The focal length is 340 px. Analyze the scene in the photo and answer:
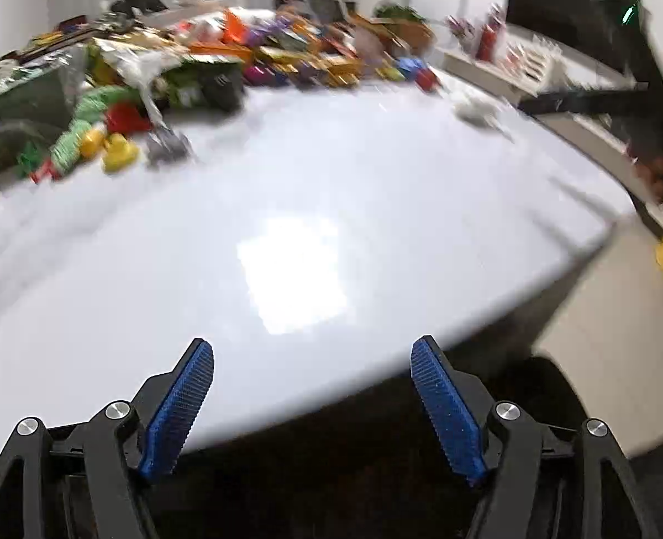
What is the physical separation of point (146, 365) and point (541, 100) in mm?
317

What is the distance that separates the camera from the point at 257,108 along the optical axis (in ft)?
1.104

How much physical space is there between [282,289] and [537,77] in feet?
9.620

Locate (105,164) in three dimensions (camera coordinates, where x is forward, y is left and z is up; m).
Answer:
(0.239, 0.197, 0.091)

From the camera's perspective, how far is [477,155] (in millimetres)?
301

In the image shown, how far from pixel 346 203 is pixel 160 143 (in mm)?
171

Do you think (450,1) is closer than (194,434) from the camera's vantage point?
No

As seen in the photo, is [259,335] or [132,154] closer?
[259,335]

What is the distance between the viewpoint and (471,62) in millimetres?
2541

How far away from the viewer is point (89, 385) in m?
0.123

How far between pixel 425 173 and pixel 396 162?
0.026 meters

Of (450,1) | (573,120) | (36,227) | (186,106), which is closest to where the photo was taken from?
(36,227)

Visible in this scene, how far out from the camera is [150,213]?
0.677 ft

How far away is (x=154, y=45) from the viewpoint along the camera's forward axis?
0.357 m

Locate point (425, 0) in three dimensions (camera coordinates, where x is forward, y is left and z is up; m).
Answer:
(2.703, -1.059, 2.861)

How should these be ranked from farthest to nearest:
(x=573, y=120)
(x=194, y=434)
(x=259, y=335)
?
(x=573, y=120)
(x=259, y=335)
(x=194, y=434)

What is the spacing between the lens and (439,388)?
9.1cm

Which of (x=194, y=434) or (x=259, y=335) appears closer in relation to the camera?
(x=194, y=434)

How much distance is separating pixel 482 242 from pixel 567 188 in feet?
0.579

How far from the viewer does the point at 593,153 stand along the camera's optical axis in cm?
186.4

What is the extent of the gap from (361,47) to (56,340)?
1.804 ft

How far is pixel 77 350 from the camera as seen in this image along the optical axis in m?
0.133

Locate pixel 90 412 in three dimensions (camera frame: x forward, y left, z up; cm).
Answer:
(11.4, 10.7, -6.6)
